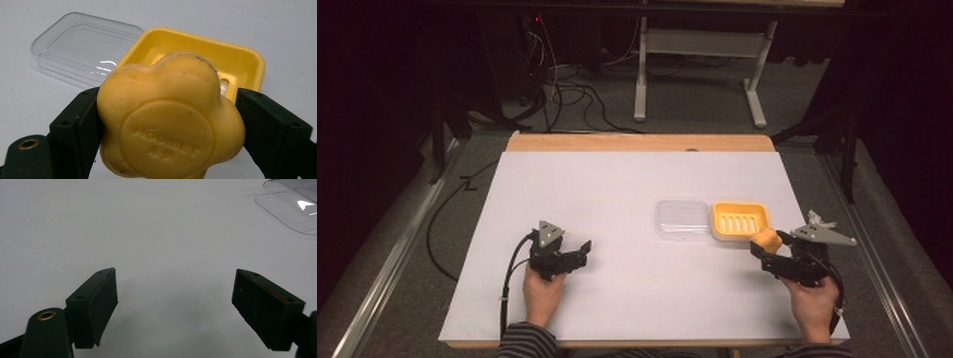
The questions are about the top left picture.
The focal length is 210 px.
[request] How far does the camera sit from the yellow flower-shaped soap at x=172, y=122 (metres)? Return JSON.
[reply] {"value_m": 0.072}
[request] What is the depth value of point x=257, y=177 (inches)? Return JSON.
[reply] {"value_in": 6.6}
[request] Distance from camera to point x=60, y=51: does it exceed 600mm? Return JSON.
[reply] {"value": false}
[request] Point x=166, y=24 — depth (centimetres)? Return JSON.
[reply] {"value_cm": 29.9}
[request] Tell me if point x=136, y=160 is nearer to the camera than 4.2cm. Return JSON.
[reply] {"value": false}
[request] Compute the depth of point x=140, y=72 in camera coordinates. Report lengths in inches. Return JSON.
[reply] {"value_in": 3.0}
